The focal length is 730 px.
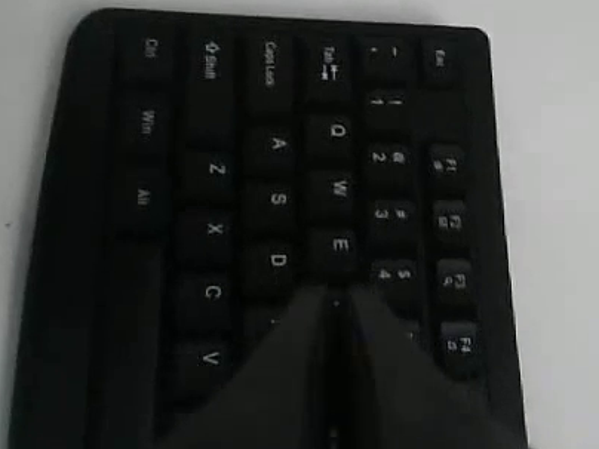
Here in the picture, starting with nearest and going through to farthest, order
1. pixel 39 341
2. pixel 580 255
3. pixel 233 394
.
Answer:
pixel 233 394, pixel 39 341, pixel 580 255

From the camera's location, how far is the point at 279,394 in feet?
0.27

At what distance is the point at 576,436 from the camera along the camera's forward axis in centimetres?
24.2

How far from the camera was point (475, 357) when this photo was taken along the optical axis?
0.22 meters

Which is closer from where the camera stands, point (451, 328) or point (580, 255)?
point (451, 328)

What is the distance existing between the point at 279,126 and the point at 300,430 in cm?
16.6

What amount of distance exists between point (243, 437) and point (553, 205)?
0.700 feet

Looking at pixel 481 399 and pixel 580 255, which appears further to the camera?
pixel 580 255

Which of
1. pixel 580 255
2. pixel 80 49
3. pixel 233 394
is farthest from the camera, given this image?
pixel 580 255

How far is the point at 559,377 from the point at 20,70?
206 millimetres

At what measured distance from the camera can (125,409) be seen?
0.21 meters

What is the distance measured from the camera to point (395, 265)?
22.4 cm

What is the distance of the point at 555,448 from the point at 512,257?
63 millimetres

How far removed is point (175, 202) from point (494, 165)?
10.4 centimetres

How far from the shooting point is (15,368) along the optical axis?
0.22 meters

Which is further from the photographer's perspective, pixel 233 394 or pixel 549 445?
pixel 549 445

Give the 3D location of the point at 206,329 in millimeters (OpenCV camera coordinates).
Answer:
(-27, 30, 215)

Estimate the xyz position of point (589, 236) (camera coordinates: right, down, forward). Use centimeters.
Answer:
(10.3, 0.4, 25.9)

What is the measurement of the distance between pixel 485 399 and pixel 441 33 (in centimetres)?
12.2

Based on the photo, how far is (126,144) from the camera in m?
0.23

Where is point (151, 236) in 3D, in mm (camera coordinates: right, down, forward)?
(-44, 3, 219)

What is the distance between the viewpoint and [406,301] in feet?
0.73

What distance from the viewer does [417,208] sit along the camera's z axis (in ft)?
0.76
